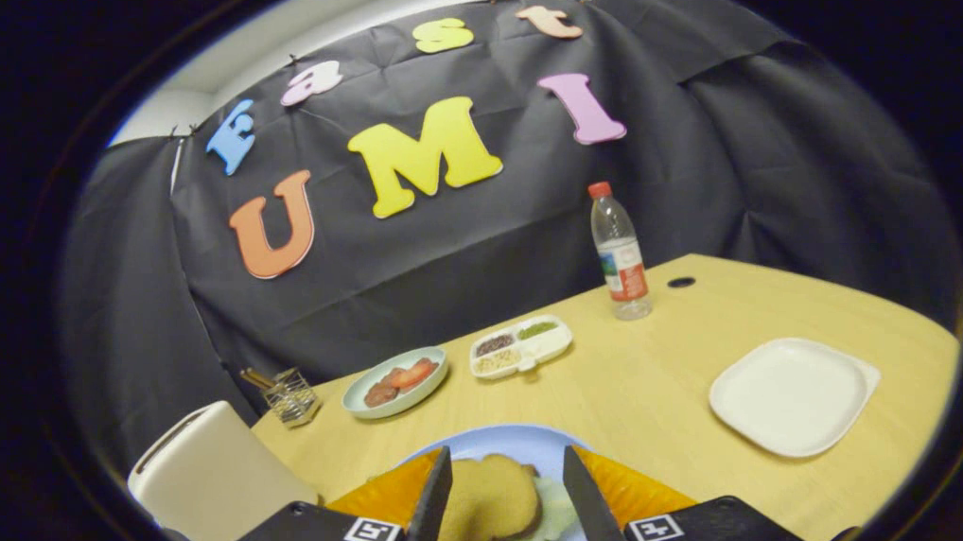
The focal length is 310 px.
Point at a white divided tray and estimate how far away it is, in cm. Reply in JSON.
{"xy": [533, 350], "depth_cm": 44.7}
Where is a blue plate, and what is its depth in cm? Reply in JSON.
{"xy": [533, 445], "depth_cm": 22.9}
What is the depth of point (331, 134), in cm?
60.3
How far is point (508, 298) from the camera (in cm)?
78.4
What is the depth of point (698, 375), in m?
0.262
